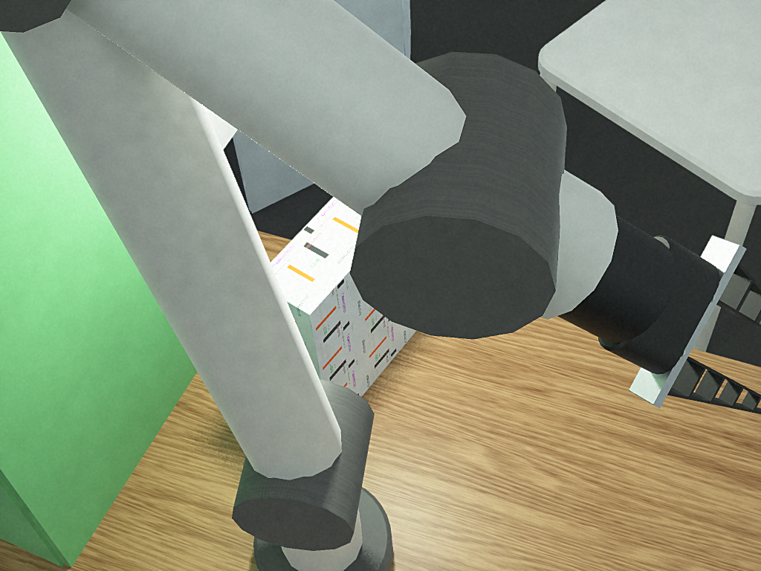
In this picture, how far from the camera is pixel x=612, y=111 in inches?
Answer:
65.7 in
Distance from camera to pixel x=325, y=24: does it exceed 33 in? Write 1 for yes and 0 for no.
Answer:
0
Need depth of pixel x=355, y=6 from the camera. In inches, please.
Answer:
76.3 in
